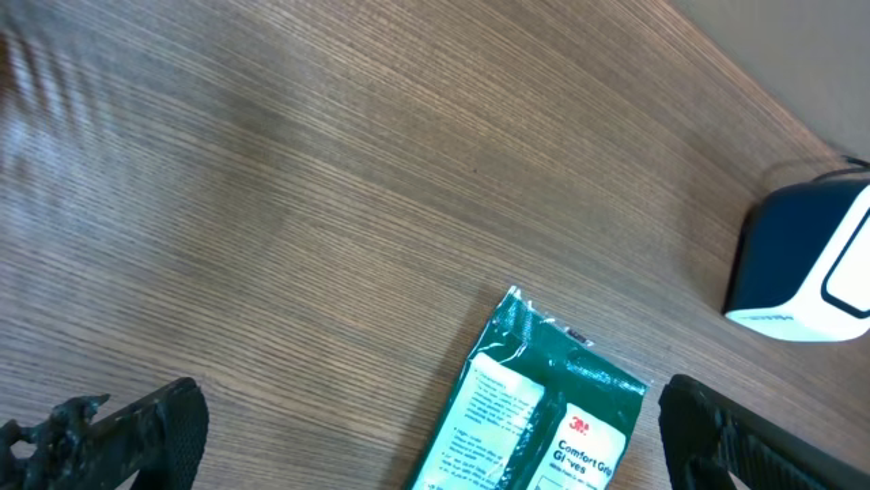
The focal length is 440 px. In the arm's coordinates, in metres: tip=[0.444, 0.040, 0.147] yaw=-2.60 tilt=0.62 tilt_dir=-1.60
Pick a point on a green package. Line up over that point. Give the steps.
Green package: pixel (538, 417)
Going straight down, the gripper lands at: (327, 322)
Offset right in the image ~ 0.129 m
Offset up in the image ~ -0.061 m
Image right, in the arm's axes = (cos(yaw), sin(yaw)) = (cos(-2.60), sin(-2.60)) = (-0.857, -0.516)
Image up, in the arm's axes = (-sin(yaw), cos(yaw)) = (0.516, -0.857)
Move = offset right * image right + offset up * image up = 0.129 * (-0.857, -0.516) + (-0.061) * (0.516, -0.857) = (-0.142, -0.014) m
New position = tip + move = (0.444, 0.040) + (-0.142, -0.014) = (0.302, 0.026) m
Distance to move = sqrt((-0.142)**2 + (-0.014)**2) = 0.143 m
Lined up to begin with (within 0.02 m)? 0.143 >= 0.02, so no
